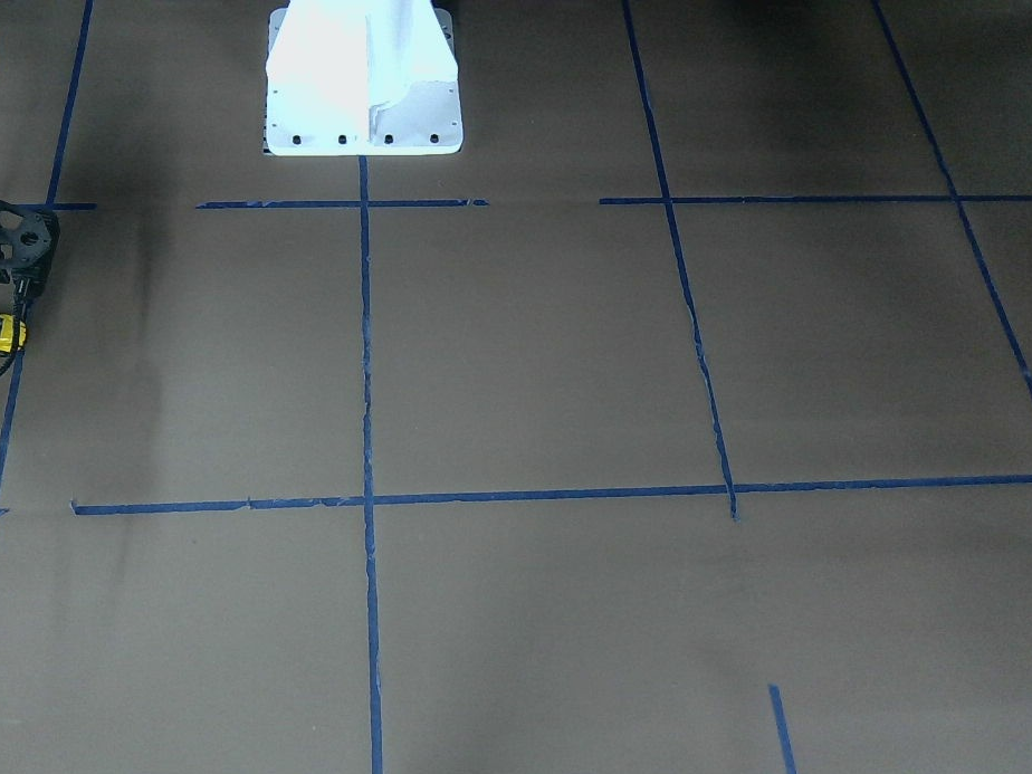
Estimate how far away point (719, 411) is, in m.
0.893
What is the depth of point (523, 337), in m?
0.924
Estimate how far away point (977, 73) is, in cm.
114.0
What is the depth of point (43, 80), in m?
1.059
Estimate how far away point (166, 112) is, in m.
1.038
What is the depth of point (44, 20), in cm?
109.7
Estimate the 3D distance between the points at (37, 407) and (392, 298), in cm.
42.2
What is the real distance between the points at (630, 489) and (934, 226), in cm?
58.1
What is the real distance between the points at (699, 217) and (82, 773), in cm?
94.8
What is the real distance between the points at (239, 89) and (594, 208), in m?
0.513
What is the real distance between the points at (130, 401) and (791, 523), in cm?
74.6
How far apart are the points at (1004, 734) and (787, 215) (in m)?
0.637
